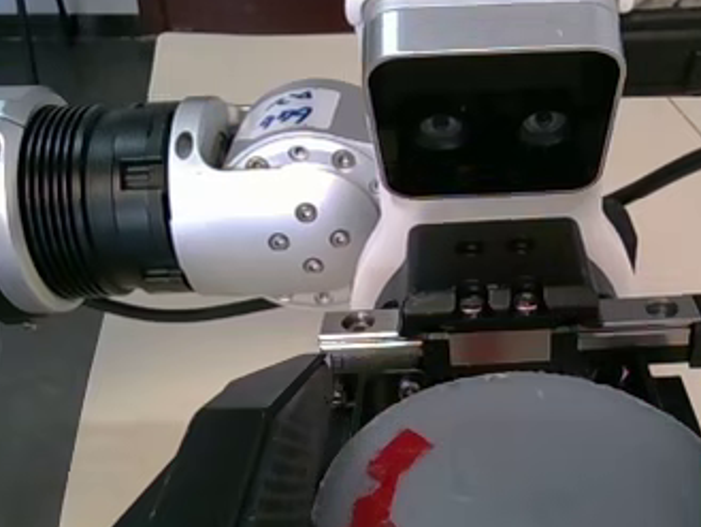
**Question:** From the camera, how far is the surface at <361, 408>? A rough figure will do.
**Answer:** 0.15 meters

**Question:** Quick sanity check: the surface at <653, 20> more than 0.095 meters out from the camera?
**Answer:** Yes

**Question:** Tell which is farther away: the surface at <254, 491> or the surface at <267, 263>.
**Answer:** The surface at <267, 263>

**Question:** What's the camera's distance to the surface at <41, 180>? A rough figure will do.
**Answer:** 0.24 meters

